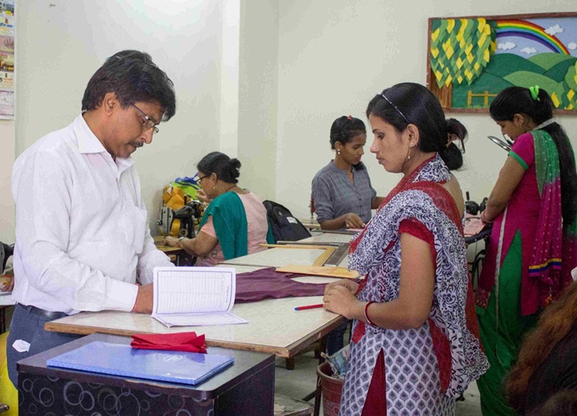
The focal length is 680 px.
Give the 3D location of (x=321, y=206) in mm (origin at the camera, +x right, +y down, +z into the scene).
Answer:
(212, -7, 4422)

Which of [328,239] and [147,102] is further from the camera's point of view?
[328,239]

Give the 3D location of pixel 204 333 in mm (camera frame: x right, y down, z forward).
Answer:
(-221, 329, 1799)

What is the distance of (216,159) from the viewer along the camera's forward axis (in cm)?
400

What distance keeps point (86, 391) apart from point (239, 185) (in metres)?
4.53

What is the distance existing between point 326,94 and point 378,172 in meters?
0.91

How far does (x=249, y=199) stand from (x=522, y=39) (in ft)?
10.8

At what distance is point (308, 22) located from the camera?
6.55m

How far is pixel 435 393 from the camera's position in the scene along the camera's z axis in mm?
1924

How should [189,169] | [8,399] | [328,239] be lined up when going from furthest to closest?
[189,169] > [328,239] > [8,399]

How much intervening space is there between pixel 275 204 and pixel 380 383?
258 centimetres

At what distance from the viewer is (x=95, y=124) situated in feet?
6.48

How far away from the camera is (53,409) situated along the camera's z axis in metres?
1.52

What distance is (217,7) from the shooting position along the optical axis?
5840mm

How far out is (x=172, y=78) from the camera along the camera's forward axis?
17.4ft

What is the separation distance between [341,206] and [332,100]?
231 cm

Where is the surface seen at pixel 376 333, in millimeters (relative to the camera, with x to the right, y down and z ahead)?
(250, 354, 1934)

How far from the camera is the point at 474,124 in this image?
20.0ft

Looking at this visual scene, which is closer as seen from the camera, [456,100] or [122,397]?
[122,397]

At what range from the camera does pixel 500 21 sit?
6.00 meters

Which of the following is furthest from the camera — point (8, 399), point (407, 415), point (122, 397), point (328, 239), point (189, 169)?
point (189, 169)

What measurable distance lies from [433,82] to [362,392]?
15.5 ft

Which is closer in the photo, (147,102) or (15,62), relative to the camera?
(147,102)
